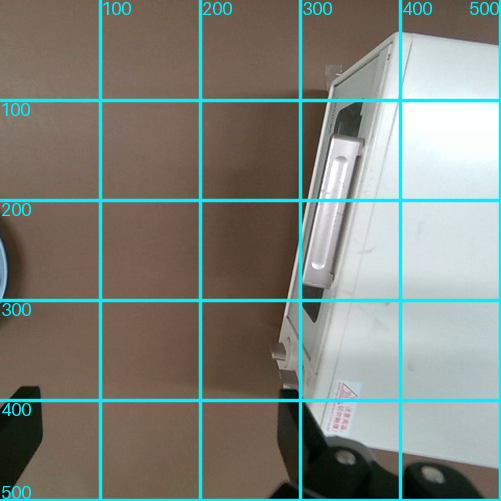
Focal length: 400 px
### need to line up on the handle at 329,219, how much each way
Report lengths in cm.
right: 12.9 cm, up: 5.5 cm

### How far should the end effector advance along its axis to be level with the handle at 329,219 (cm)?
~20.8 cm

